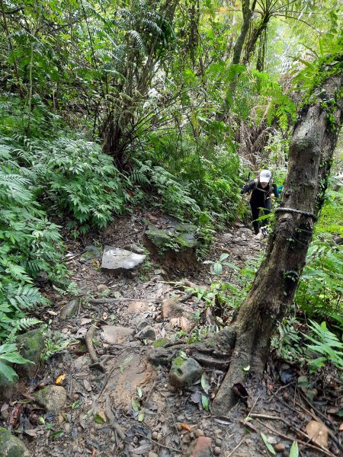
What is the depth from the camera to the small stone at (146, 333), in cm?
263.3
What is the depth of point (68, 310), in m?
2.904
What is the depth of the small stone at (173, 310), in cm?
296.5
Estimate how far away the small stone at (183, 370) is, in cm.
191.3
